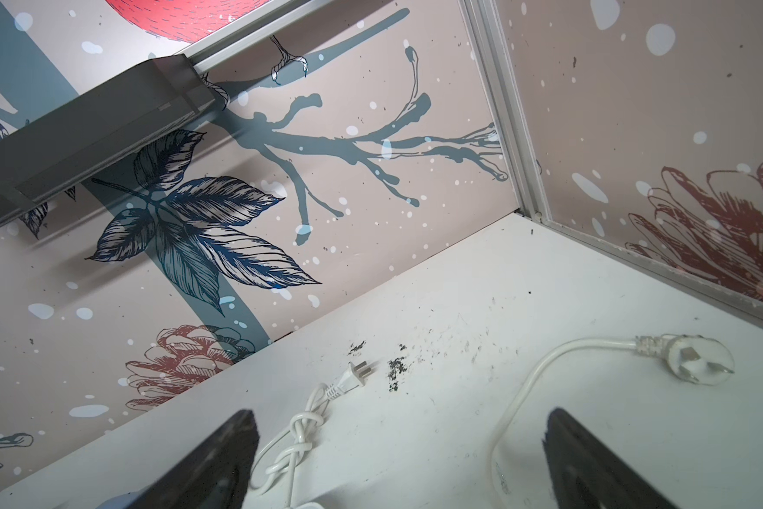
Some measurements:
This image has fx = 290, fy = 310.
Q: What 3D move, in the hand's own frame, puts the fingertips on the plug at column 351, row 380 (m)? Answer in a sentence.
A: The gripper should go 0.056 meters left, 0.198 meters down and 0.190 meters forward.
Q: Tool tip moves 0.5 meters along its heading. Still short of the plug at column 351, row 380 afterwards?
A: No
